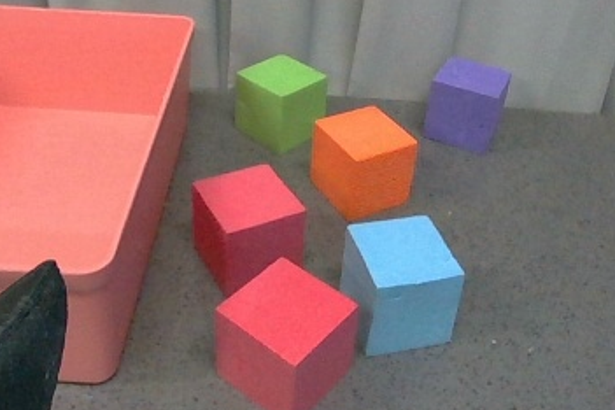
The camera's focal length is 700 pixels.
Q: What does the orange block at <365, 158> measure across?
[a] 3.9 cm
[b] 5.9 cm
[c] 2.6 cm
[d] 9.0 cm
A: [d] 9.0 cm
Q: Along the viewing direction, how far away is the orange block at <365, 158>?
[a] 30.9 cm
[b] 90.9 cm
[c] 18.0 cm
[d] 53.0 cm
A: [d] 53.0 cm
